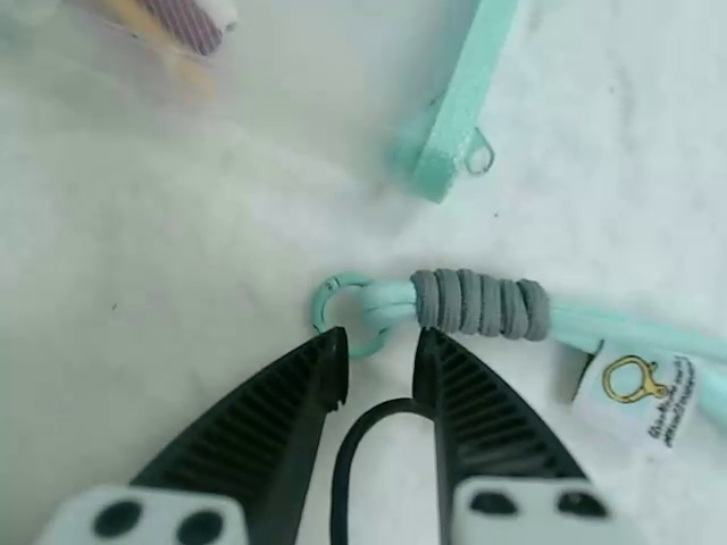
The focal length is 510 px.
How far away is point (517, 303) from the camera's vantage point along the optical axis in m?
0.151

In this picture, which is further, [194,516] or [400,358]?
[400,358]

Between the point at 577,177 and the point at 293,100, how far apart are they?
96 millimetres

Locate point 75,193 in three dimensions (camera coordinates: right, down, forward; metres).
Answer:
(-0.094, -0.025, 0.161)

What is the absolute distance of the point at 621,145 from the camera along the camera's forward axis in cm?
17.1

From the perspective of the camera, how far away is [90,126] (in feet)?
0.536

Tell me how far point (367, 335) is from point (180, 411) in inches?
2.42

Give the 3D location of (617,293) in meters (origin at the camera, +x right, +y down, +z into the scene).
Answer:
(0.078, 0.007, 0.165)

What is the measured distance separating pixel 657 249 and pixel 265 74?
13.9 centimetres

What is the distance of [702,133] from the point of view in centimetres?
17.3

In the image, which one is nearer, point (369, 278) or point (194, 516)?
point (194, 516)

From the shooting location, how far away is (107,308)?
158 mm

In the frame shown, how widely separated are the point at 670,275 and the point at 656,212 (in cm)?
2.1

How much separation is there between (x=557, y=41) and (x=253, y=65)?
0.101 m

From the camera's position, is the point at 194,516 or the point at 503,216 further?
the point at 503,216

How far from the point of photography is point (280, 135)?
0.541 feet

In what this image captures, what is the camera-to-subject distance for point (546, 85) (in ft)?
0.560

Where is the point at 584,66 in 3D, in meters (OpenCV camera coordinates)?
(0.070, -0.069, 0.172)

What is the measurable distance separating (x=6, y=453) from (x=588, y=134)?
20.7cm

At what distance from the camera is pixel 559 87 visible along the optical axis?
0.171 m

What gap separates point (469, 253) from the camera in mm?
164
